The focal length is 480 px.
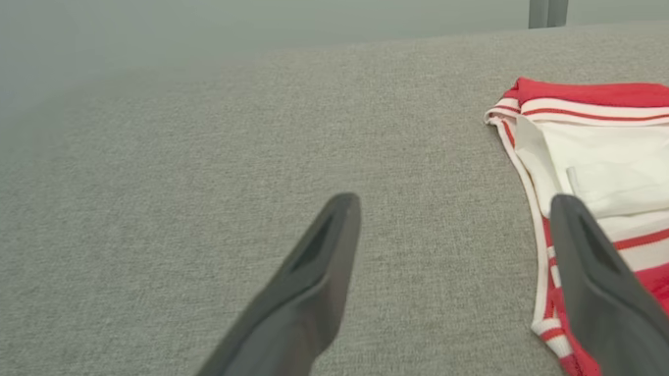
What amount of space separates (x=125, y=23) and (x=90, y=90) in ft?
1.258

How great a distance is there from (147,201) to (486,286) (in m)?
0.200

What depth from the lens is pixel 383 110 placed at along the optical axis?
0.331 m

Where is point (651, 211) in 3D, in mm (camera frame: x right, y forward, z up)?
(140, 189, -11)

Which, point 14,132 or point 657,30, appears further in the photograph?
point 14,132

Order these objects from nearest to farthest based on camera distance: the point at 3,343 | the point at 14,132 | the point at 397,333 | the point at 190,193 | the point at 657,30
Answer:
the point at 397,333 → the point at 3,343 → the point at 190,193 → the point at 657,30 → the point at 14,132

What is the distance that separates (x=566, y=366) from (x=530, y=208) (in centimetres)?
8.6

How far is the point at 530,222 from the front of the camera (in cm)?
22.4

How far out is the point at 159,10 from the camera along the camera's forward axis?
0.788 meters

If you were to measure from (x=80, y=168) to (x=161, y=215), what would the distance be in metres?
0.097

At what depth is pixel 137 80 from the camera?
477 mm

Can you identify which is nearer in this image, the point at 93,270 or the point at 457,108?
the point at 93,270

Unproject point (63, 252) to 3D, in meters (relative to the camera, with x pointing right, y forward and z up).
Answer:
(-0.139, 0.282, -0.034)

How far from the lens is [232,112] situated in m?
0.370

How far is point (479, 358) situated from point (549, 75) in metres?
0.237

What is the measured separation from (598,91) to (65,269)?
0.308 meters

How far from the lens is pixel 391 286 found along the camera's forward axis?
21.5 cm

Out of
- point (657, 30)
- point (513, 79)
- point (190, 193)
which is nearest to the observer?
point (190, 193)

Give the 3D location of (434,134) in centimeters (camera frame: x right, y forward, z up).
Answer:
(6.3, 29.5, 3.4)

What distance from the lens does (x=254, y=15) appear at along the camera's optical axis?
77.6 centimetres

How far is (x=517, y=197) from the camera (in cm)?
23.8

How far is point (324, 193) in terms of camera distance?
27.2 centimetres

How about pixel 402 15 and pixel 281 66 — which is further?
pixel 402 15
